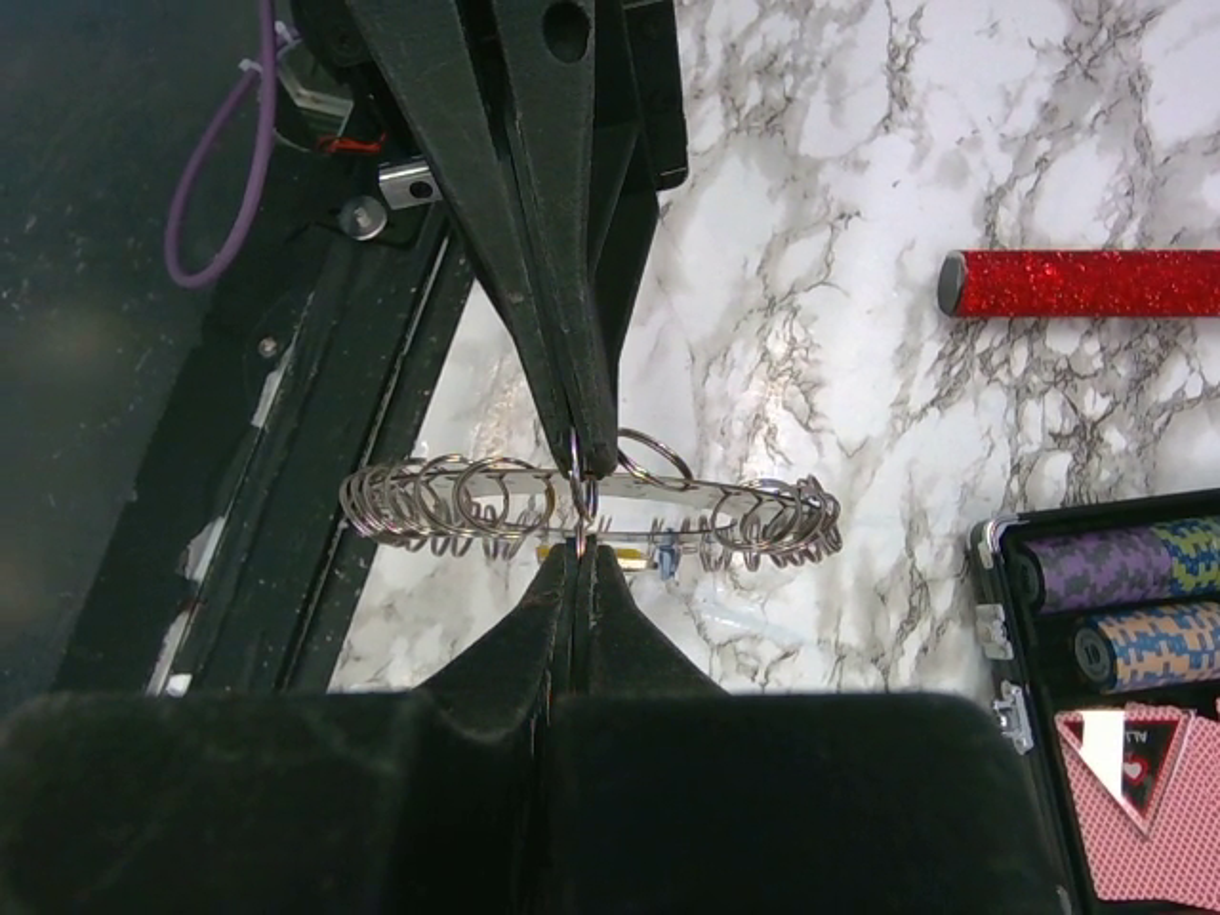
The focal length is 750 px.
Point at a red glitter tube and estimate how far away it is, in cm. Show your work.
Pixel: (984, 284)
Endpoints: (1078, 252), (1078, 315)
Size in the image = 315 − 252 = 63 px
True size ≈ 3.6 cm
Depth = focal length × true size ÷ size in the image = 750 × 3.6 ÷ 63 = 42.9 cm
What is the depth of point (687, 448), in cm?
44.5
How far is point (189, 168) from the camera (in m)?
0.484
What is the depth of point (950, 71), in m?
0.494
